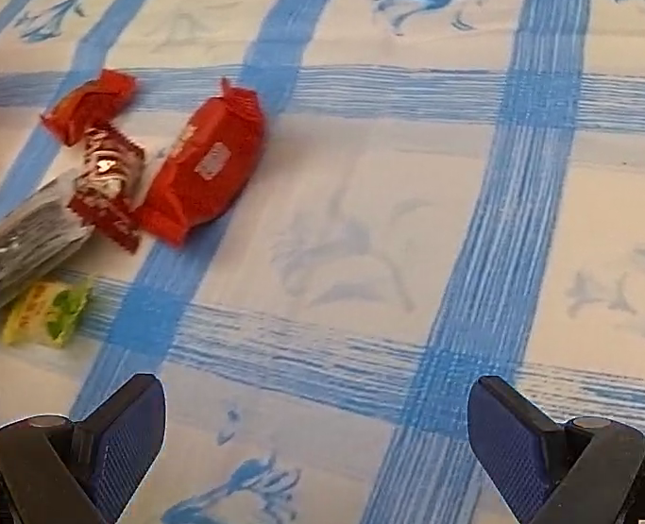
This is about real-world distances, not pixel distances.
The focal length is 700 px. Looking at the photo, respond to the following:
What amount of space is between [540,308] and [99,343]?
0.15m

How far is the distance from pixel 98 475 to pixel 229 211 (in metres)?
0.17

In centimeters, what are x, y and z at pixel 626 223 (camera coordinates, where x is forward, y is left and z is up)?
(20.2, -9.3, 1.1)

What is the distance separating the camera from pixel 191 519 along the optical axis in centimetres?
20.2

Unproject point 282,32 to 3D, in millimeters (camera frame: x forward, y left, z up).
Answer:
(303, 18, 102)

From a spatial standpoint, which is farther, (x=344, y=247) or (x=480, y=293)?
(x=344, y=247)

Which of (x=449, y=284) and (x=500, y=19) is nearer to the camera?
(x=449, y=284)

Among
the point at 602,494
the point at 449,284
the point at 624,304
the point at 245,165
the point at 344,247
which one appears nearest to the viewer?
the point at 602,494

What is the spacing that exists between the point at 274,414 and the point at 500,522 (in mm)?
76

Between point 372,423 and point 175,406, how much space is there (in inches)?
2.66

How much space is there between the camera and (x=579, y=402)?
18.0cm

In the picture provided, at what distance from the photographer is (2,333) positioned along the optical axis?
10.68 inches

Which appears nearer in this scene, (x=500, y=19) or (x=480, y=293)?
(x=480, y=293)

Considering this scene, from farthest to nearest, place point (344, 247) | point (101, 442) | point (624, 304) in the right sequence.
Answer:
point (344, 247)
point (624, 304)
point (101, 442)

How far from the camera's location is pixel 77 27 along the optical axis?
372 mm

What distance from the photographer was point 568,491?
7.7cm

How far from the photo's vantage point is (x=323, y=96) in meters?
0.28

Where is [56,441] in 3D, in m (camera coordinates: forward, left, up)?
(0.093, 0.038, -0.026)

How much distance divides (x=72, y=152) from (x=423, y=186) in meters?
0.17

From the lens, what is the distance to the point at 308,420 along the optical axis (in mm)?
207

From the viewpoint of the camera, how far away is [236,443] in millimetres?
211

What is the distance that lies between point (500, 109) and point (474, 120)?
0.01 metres

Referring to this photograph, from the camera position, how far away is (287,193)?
0.841 ft
